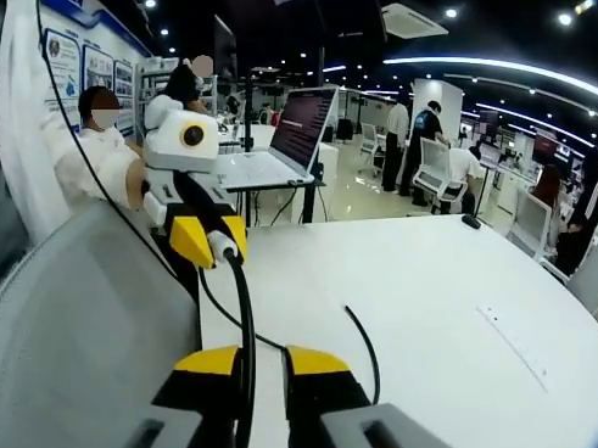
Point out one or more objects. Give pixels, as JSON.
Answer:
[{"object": "cable", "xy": [244, 319]}]

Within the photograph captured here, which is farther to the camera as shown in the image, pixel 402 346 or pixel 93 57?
pixel 93 57

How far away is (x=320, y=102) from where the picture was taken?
61.6cm

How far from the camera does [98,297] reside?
20.4 cm

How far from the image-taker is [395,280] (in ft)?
1.779

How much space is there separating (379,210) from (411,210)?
0.530 metres

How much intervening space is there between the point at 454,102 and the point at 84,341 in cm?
689.4

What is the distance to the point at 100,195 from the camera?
0.844 feet

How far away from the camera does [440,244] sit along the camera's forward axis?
732 millimetres

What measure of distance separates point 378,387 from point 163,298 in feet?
1.119

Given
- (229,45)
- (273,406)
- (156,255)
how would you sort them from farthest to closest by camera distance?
(229,45)
(156,255)
(273,406)

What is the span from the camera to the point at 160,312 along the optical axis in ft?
1.018

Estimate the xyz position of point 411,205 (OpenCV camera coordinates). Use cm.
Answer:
(159.2, -27.4, 338.8)

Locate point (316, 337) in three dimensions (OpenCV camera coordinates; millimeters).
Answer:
(31, 180, 380)

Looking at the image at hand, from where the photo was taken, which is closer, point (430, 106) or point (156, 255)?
point (156, 255)

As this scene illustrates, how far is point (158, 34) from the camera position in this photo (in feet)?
10.165

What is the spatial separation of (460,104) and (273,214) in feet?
19.354

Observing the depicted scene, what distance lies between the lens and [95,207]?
24.5 cm
